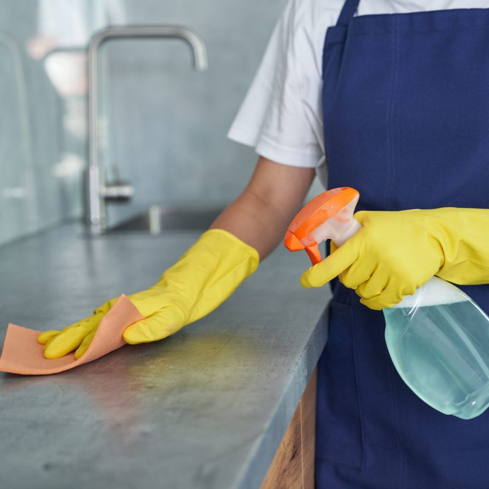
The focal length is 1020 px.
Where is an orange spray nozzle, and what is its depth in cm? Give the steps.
Pixel: (319, 220)
Opposite edges: (289, 250), (357, 191)
Apparent size = √((357 - 289)² + (250 - 191)²) = 90 px
Physical size ≈ 8.5 cm
Distance = focal length × physical size / apparent size = 1020 × 8.5 / 90 = 96.3 cm
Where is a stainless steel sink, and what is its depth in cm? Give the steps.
Pixel: (168, 220)
Opposite edges: (106, 231), (220, 211)
Apparent size = √((220 - 106)² + (231 - 211)²) = 116 px
Physical size ≈ 24.1 cm
Distance = focal length × physical size / apparent size = 1020 × 24.1 / 116 = 211.9 cm
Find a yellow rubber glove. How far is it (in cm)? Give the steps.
Pixel: (171, 295)
Opposite edges: (46, 357), (255, 251)
Apparent size = √((255 - 46)² + (357 - 251)²) = 234 px
Physical size ≈ 25.2 cm
Distance = focal length × physical size / apparent size = 1020 × 25.2 / 234 = 109.8 cm
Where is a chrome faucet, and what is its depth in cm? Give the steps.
Pixel: (95, 169)
Opposite edges: (89, 227), (151, 25)
Apparent size = √((151 - 89)² + (227 - 25)²) = 211 px
Physical size ≈ 39.3 cm
Distance = focal length × physical size / apparent size = 1020 × 39.3 / 211 = 190.0 cm
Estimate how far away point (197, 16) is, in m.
2.130
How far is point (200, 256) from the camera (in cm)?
113.3
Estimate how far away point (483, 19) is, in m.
1.113
